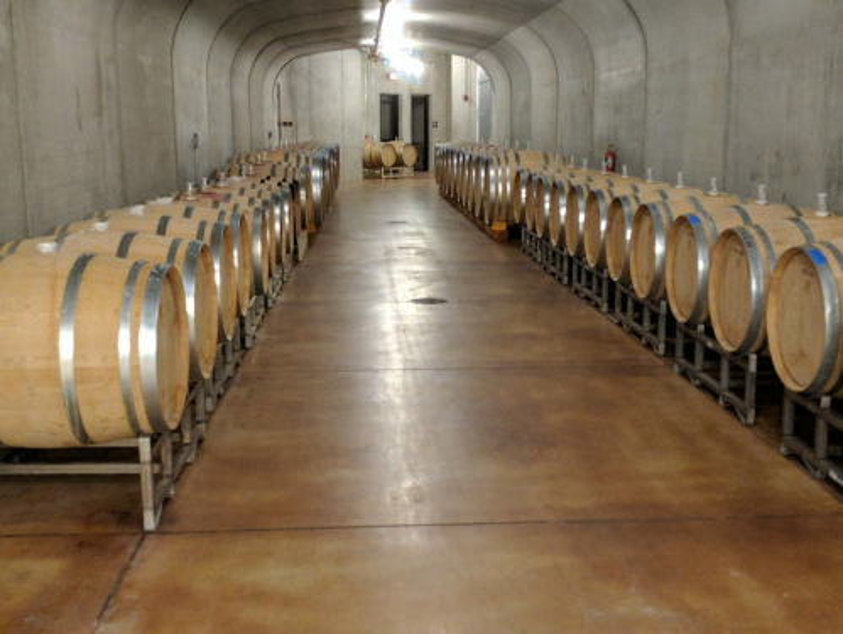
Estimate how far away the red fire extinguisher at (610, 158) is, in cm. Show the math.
Edge pixels: (609, 144), (609, 172)
True span ~ 33.2 cm
Span in the image = 172 - 144 = 28 px
Focal length ~ 890 px
Distance from the camera = focal length * true span / span in the image = 890 * 33.2 / 28 = 1055.3 cm
